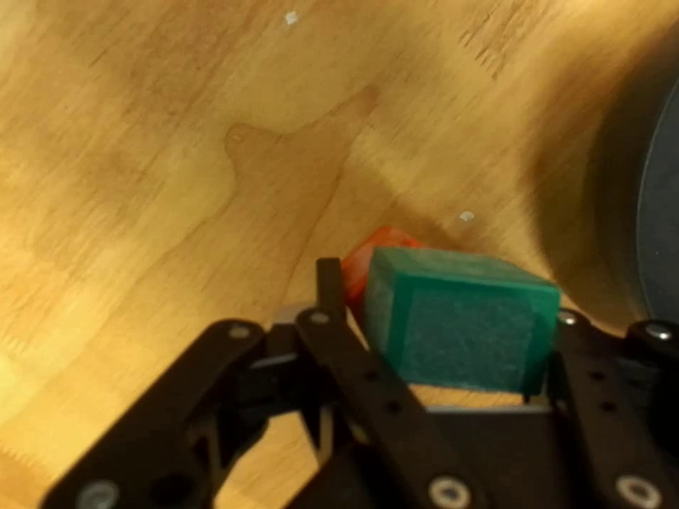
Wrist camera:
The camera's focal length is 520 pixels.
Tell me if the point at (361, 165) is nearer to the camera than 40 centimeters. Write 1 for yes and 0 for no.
1
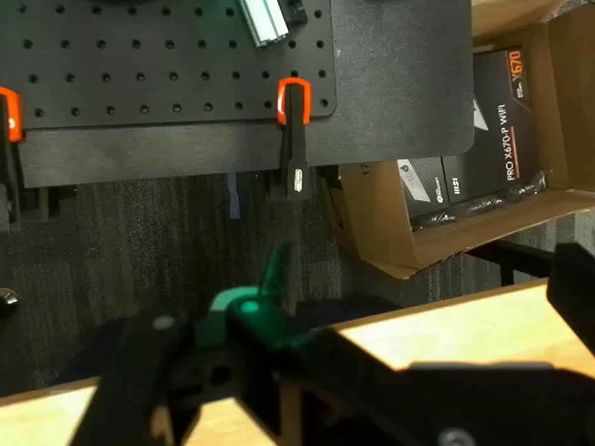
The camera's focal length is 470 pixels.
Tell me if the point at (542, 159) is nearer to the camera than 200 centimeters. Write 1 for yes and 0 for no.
1
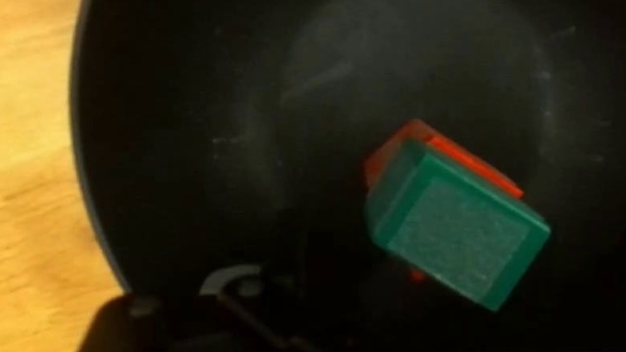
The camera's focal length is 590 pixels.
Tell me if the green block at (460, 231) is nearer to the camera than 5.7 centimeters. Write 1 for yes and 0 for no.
0
